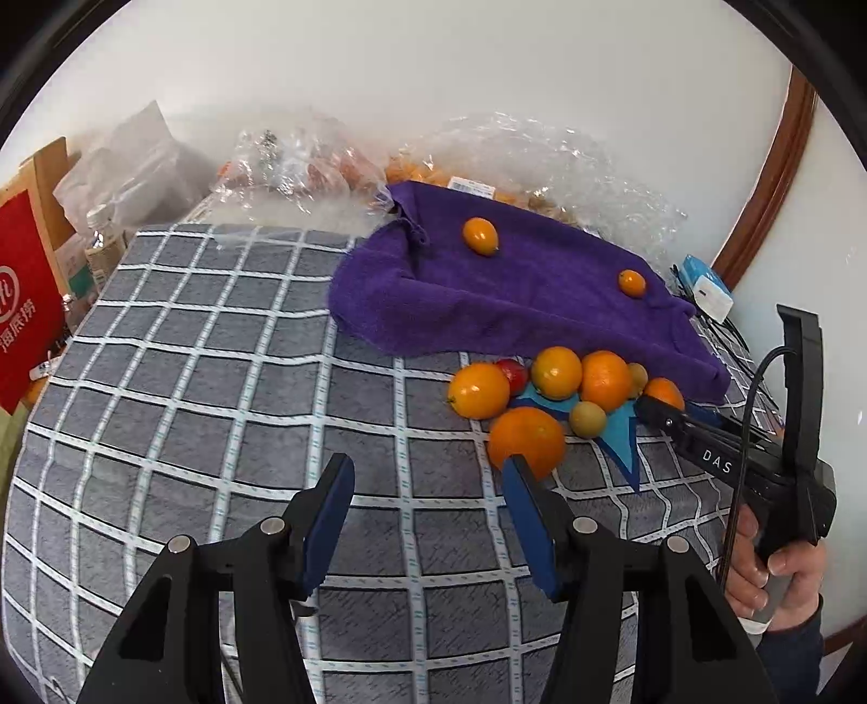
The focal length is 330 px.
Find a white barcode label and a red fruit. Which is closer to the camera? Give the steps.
White barcode label: at (477, 187), depth ≈ 36.4 cm
Red fruit: at (516, 372), depth ≈ 19.2 cm
Compare the depths: 19.2 < 36.4
Answer: red fruit
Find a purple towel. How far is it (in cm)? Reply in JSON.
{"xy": [413, 292], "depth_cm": 18.0}
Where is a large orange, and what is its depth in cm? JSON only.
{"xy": [525, 431], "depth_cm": 15.4}
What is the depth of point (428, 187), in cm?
31.6
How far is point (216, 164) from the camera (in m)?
0.38
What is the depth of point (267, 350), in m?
0.18
